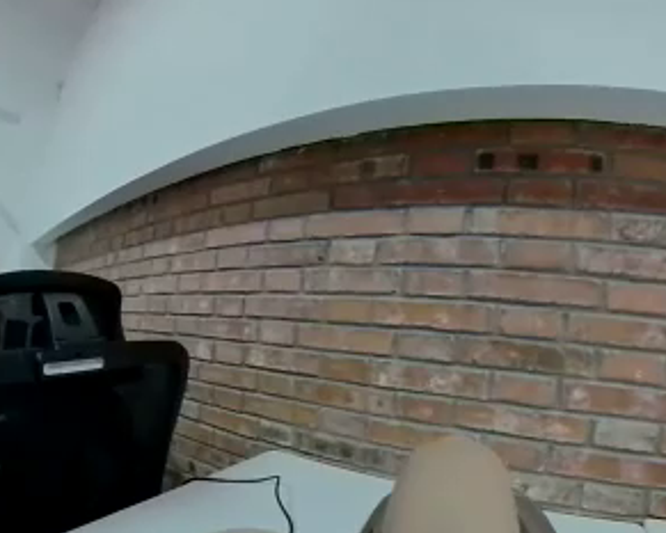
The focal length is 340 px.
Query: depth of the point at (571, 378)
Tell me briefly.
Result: The scene depth at the point at (571, 378) is 44.6 cm.
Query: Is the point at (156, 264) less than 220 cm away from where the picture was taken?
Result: yes
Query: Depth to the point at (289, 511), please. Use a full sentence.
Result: The point at (289, 511) lies at roughly 49.5 cm from the camera.
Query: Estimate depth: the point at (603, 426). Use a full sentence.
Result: The point at (603, 426) appears at a camera distance of 39.4 cm.
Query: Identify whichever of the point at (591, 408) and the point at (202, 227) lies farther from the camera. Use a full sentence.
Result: Comparing how far the point at (591, 408) and the point at (202, 227) are from the camera, the farther is the point at (202, 227).
